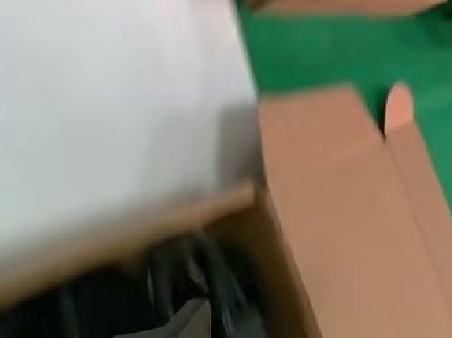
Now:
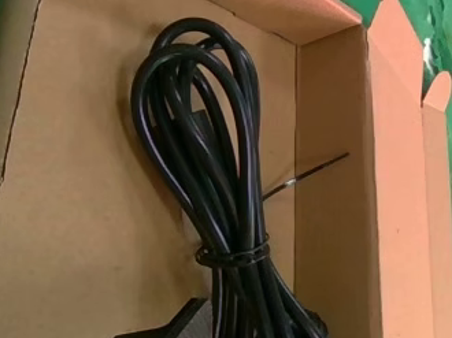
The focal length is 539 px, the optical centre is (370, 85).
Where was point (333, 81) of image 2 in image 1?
out of view
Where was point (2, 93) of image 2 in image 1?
out of view
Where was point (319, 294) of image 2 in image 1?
out of view
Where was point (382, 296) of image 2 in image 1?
out of view
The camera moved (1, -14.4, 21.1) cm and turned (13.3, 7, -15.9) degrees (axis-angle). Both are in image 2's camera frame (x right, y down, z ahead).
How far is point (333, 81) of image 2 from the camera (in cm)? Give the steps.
Same point in image 1: out of view, so can't triangulate
Depth ~ 32.1 cm
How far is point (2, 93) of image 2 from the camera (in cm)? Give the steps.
Same point in image 1: out of view, so can't triangulate
Depth ~ 16.6 cm
